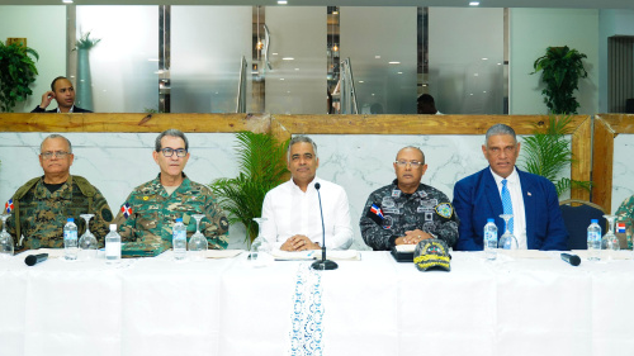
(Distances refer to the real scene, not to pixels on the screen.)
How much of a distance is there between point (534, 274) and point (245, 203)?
3021 millimetres

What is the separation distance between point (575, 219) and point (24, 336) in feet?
9.87

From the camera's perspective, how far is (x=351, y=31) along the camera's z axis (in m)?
10.5

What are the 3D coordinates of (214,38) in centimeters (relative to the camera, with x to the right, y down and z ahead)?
(-142, -195, 1042)

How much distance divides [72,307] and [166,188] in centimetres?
119

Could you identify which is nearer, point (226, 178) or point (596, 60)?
point (226, 178)

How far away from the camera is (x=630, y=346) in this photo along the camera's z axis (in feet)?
8.88

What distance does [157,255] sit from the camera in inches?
127

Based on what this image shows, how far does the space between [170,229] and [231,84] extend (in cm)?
689

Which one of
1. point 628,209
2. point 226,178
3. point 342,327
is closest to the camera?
point 342,327

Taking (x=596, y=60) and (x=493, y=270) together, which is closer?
(x=493, y=270)

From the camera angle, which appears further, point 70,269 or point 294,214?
point 294,214

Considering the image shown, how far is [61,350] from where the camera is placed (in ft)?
8.93

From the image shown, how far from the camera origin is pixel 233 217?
559 centimetres

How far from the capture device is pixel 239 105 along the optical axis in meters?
8.43

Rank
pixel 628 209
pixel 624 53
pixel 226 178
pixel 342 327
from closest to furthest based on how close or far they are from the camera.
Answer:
1. pixel 342 327
2. pixel 628 209
3. pixel 226 178
4. pixel 624 53

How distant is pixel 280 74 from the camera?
10423mm

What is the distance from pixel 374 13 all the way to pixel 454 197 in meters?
6.73

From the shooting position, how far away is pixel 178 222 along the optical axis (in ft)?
10.4

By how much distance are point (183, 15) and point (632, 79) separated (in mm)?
6296

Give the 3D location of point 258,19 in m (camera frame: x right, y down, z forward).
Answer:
(-0.82, -2.22, 10.43)

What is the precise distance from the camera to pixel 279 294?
272 cm

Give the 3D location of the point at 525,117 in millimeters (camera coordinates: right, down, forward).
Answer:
(1609, -470, 5763)
